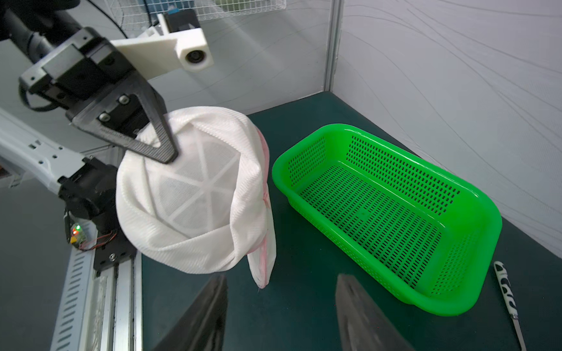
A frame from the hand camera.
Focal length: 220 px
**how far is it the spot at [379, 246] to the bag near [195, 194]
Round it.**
41cm.

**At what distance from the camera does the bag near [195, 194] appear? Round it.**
18cm.

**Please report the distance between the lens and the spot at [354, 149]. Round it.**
56cm.

